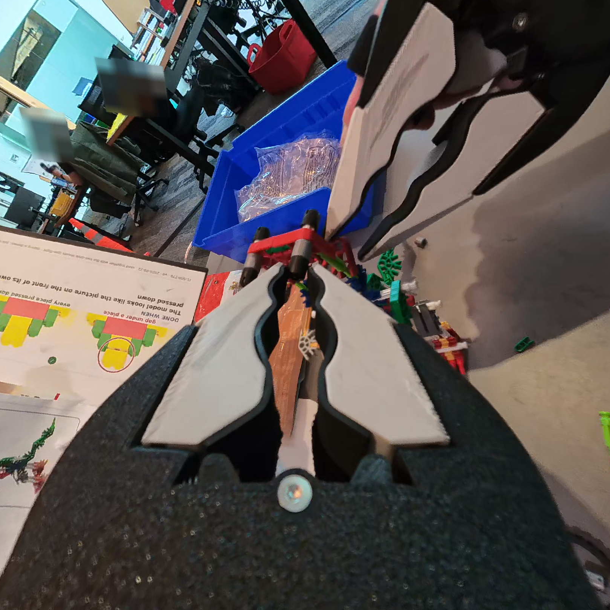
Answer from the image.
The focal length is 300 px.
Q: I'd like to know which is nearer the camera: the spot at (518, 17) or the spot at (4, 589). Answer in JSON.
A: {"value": "spot at (4, 589)"}
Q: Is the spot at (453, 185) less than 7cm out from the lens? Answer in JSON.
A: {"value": false}
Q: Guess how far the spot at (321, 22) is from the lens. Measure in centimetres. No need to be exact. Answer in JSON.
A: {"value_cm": 240}
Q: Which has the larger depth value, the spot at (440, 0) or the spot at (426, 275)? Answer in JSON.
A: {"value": "spot at (426, 275)"}
